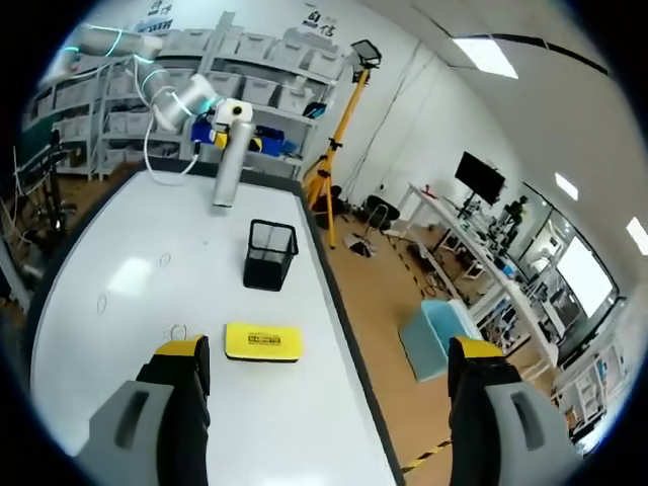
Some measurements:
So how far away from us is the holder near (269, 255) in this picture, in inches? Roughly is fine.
12in.
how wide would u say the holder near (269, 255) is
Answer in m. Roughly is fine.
0.07m.
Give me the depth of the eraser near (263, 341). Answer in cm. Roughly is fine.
26cm.
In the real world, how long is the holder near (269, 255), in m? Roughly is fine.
0.12m.
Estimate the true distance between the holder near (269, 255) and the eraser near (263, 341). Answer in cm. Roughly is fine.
13cm.
